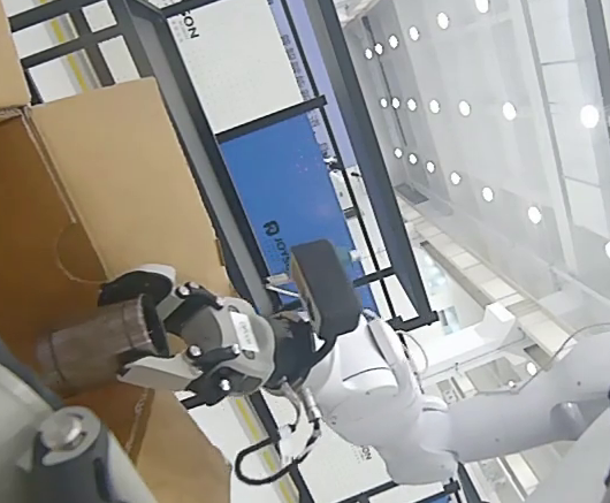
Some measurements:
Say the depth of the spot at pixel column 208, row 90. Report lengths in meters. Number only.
3.051

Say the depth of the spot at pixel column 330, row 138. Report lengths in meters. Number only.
3.156

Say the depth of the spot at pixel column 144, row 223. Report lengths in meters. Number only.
0.491

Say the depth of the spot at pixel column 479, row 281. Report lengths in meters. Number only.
7.373

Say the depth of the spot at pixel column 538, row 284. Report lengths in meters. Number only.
7.022

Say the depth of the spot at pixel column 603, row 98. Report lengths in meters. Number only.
5.439

